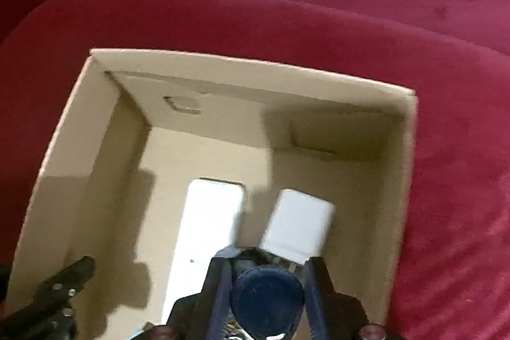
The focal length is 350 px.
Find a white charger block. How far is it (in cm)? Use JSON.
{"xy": [300, 224], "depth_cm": 24.7}
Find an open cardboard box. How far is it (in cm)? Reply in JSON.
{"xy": [58, 181], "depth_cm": 20.0}
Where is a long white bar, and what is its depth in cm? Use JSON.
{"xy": [205, 232], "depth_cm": 26.2}
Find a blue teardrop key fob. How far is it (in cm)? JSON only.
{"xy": [267, 306], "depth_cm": 11.2}
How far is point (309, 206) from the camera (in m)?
0.250
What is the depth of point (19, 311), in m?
0.154
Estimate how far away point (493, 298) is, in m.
0.238
